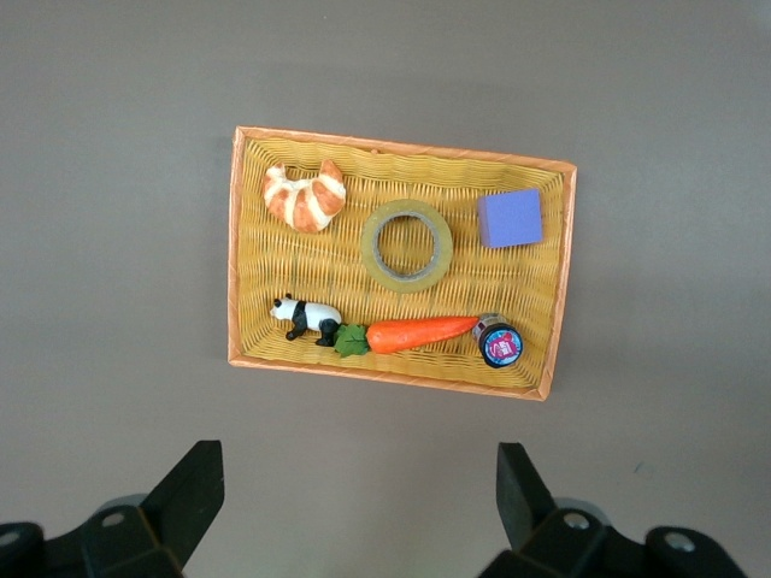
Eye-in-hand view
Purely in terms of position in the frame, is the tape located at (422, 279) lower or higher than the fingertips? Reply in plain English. The tape located at (422, 279) is higher in the frame.
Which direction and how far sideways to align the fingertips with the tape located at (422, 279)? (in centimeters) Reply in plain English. Relative to the jaws, the side-to-side position of the tape located at (422, 279) is 4.9 cm right.
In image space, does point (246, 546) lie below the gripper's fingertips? Yes.
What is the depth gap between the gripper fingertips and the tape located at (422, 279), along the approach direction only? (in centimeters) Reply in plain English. The along-axis distance from the fingertips to the tape located at (422, 279) works out to 40.3 cm.
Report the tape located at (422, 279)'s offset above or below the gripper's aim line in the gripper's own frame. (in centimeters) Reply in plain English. The up/down offset of the tape located at (422, 279) from the tool axis, in the end effector's frame, is 4.4 cm up.
